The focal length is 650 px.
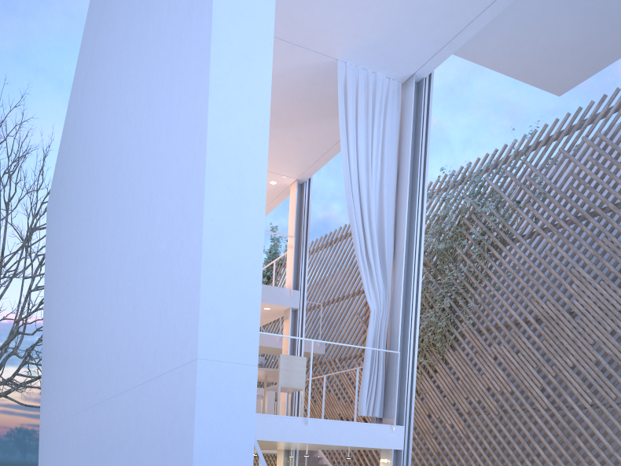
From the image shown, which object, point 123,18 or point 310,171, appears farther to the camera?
point 310,171

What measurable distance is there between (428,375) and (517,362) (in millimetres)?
1229

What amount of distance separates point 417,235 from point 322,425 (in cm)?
149

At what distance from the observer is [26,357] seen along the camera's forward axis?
14082 mm

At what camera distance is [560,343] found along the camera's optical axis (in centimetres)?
551

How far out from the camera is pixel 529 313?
5903 millimetres

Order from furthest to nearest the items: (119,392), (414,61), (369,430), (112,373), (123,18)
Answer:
(414,61) → (369,430) → (123,18) → (112,373) → (119,392)

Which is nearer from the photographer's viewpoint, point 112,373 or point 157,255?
point 157,255

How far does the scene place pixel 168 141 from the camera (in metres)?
2.61

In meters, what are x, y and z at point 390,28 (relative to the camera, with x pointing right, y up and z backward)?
(0.48, 1.13, -4.67)

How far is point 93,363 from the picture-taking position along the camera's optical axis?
3.95 m

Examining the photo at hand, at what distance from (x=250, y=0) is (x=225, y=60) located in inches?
8.0

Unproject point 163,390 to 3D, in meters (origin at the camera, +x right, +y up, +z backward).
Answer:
(-0.51, -0.52, -2.23)

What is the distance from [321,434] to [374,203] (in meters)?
1.65

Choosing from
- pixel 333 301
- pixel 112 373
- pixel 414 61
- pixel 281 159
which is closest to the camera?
pixel 112 373

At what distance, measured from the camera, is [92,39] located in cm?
531

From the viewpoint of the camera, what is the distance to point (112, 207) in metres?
3.75

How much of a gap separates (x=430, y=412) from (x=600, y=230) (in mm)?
2240

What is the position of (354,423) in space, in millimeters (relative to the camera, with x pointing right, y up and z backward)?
(299, -1184, -4161)

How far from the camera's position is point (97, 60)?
494 cm

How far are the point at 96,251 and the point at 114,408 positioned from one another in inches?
53.7

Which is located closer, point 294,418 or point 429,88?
point 294,418

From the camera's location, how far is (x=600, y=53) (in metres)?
5.18
